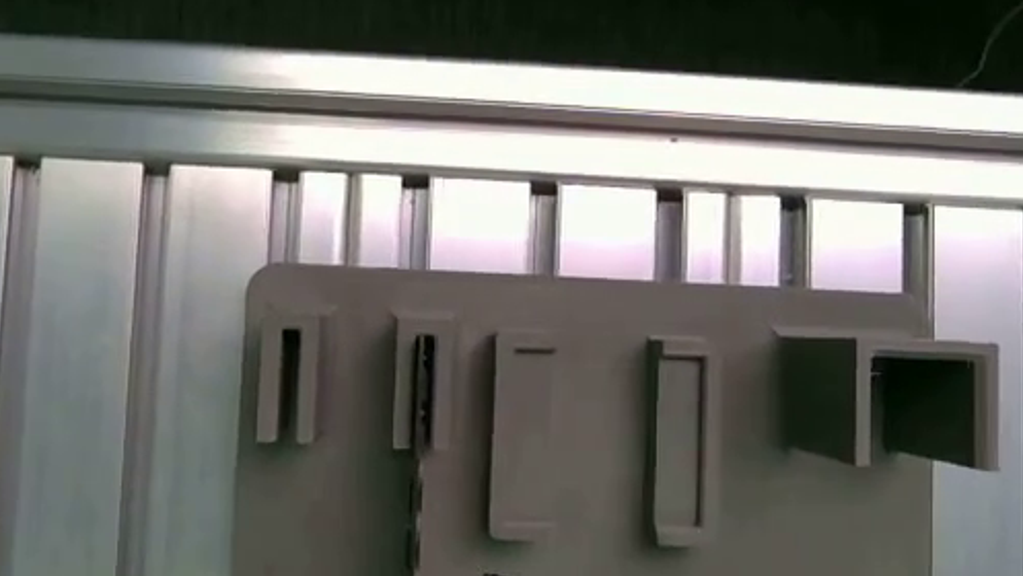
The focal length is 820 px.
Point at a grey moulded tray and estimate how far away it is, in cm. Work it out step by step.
Pixel: (690, 465)
Edges: (237, 494), (930, 529)
Apparent span = √((930 − 237)² + (529 − 494)²) = 694 px
Real span ≈ 20.8 cm
Depth = focal length × real span / apparent span = 820 × 20.8 / 694 = 24.6 cm
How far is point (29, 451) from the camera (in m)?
0.242
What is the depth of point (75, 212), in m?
0.247
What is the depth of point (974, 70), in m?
1.100
